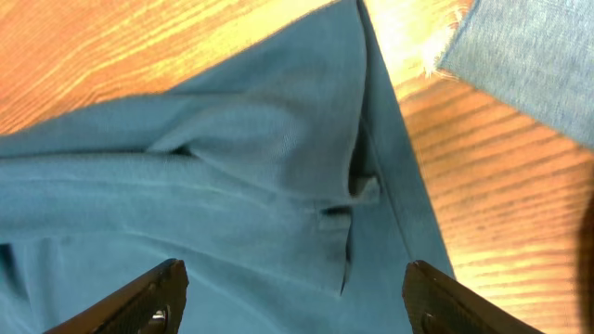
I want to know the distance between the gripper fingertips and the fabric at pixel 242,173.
4.8 inches
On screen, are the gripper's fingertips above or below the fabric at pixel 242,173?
below
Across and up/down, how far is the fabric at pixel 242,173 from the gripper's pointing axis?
left 1.4 inches, then down 0.8 inches
